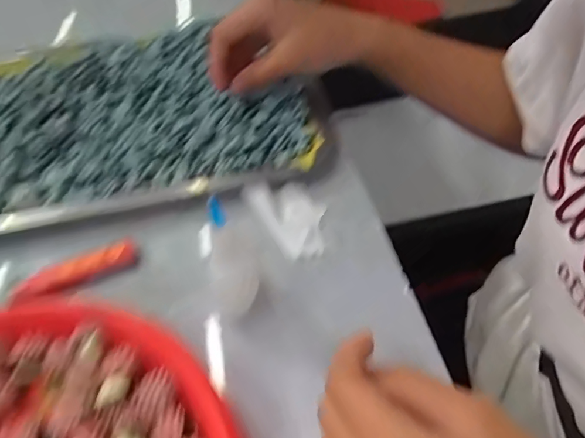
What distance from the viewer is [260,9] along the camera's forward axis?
342mm

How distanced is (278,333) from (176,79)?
0.884 ft

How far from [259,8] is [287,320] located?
0.746 ft

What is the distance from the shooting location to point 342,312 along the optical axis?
0.273m

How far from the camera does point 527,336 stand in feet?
1.214

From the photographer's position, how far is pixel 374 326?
26.7 cm

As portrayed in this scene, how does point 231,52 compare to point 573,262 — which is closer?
point 573,262

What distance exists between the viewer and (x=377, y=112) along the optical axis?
2.524 feet

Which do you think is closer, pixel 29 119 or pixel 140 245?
pixel 140 245

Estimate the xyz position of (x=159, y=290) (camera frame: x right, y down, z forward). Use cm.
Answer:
(-8.4, 4.5, 29.3)

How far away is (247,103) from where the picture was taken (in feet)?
1.281

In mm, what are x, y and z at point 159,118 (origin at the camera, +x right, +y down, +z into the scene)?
(-114, -86, 396)

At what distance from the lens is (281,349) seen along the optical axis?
260mm

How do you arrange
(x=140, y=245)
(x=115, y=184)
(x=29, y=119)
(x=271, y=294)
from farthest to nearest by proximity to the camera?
(x=29, y=119) > (x=115, y=184) > (x=140, y=245) > (x=271, y=294)

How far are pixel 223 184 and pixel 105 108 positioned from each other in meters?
0.152

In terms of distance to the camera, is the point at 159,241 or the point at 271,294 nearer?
the point at 271,294

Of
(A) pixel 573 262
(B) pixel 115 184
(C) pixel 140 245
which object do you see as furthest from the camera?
(B) pixel 115 184

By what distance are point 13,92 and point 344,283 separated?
348 mm

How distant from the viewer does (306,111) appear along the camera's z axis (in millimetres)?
376

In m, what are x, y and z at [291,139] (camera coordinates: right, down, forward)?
(-0.001, -0.061, 0.359)

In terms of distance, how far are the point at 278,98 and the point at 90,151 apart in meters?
0.159

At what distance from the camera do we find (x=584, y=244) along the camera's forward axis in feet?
0.767

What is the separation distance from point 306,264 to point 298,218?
0.039 meters
